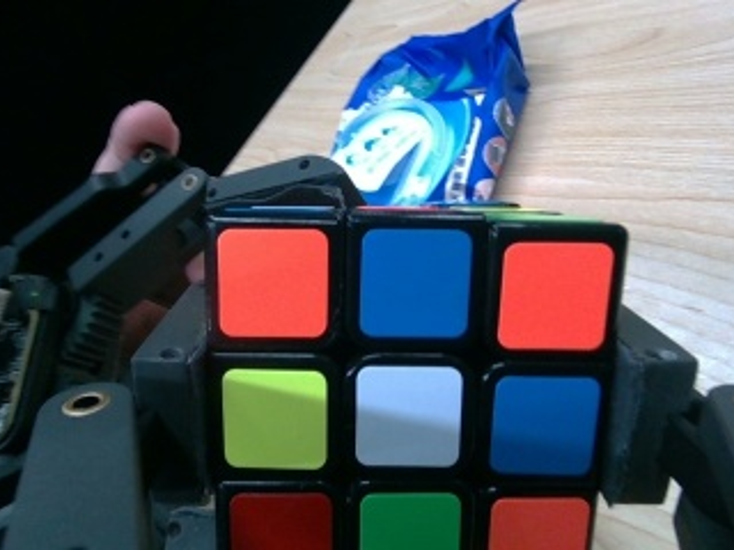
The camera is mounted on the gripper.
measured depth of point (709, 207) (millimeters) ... 194
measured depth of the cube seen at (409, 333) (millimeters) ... 71
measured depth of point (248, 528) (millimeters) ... 75
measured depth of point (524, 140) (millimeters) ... 274
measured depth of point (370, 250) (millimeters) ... 69
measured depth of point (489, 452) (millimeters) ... 75
